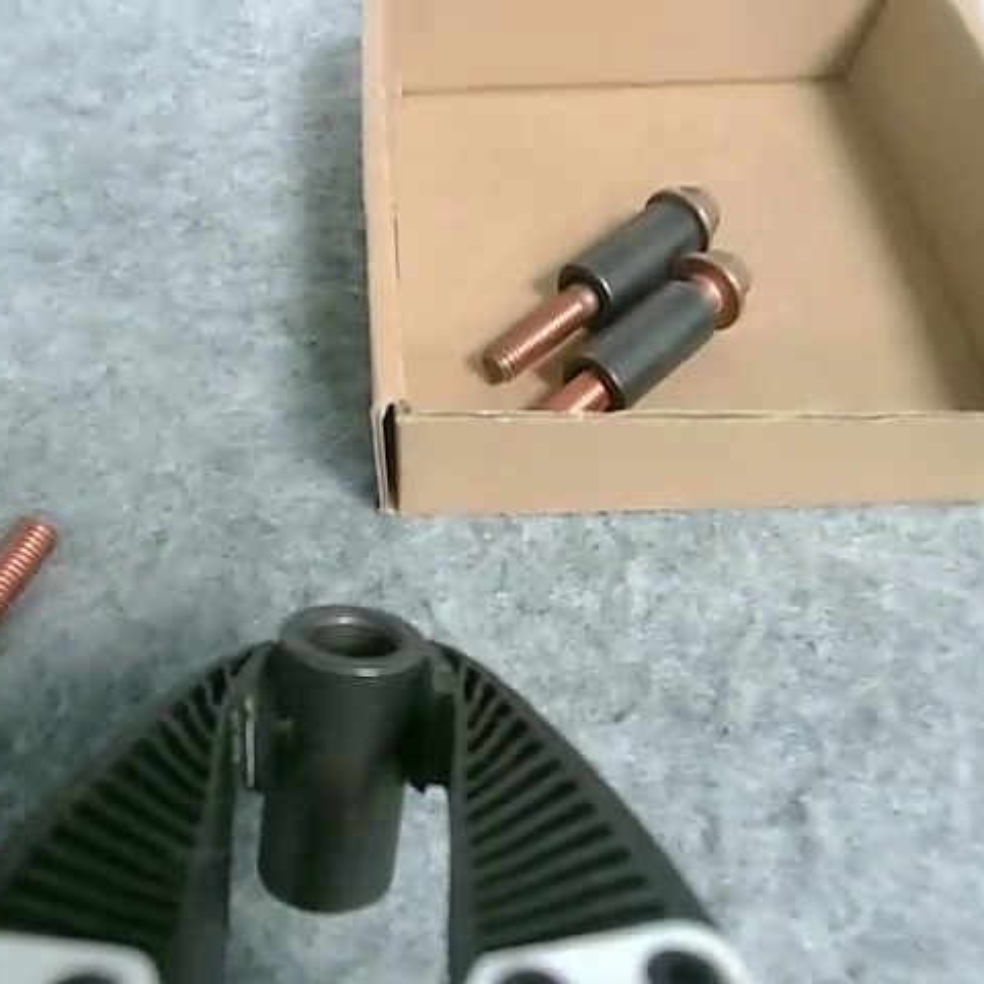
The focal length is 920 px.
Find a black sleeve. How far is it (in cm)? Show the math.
Location: (329, 812)
Edges: (337, 914), (351, 606)
Apparent size = √((351 − 337)² + (914 − 606)²) = 308 px
Physical size ≈ 4.1 cm
Depth = focal length × physical size ÷ apparent size = 920 × 4.1 ÷ 308 = 12.2 cm
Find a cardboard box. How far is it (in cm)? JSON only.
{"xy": [700, 456], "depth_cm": 18.2}
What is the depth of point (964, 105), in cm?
22.7
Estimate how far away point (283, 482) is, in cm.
20.6
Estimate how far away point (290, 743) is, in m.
0.12
